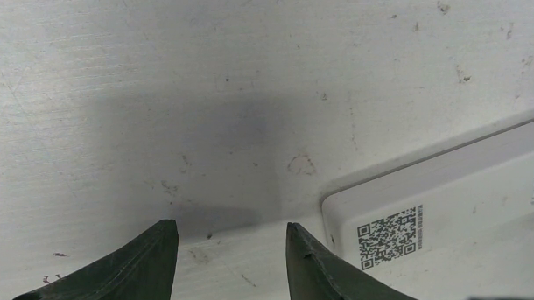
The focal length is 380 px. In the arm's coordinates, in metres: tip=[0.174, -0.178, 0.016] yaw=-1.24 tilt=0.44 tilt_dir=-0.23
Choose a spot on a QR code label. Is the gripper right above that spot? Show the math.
QR code label: at (389, 237)
Where the gripper would land: (226, 214)
Offset right in the picture ~ 0.064 m
Offset up in the picture ~ -0.006 m
Picture right, in the arm's axes = (cos(yaw), sin(yaw)) = (cos(-1.24), sin(-1.24)) = (0.325, -0.946)
Picture up, in the arm's axes = (-sin(yaw), cos(yaw)) = (0.946, 0.325)
Move = offset right * picture right + offset up * picture up = 0.064 * (0.325, -0.946) + (-0.006) * (0.946, 0.325) = (0.015, -0.062) m
Target = tip + move = (0.174, -0.178) + (0.015, -0.062) = (0.189, -0.240) m
Distance to move = sqrt(0.015**2 + (-0.062)**2) = 0.064 m
Lined up (within 0.02 m)? 0.064 >= 0.02, so no
